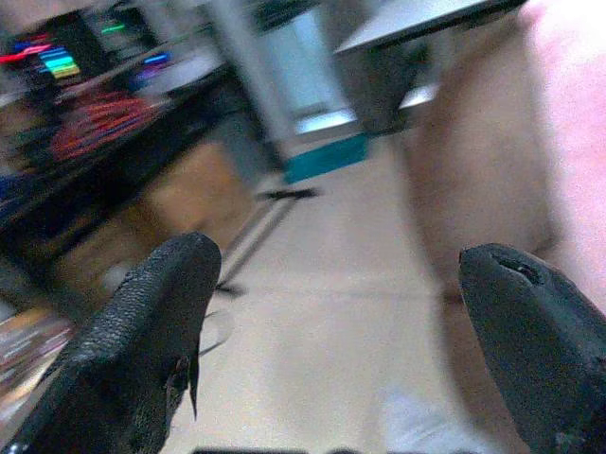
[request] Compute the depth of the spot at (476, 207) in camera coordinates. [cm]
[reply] 58.3cm
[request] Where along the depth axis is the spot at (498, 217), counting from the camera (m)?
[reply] 0.600m
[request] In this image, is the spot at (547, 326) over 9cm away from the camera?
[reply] no
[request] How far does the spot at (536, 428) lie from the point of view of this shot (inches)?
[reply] 2.7in
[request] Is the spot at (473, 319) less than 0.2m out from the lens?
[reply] yes
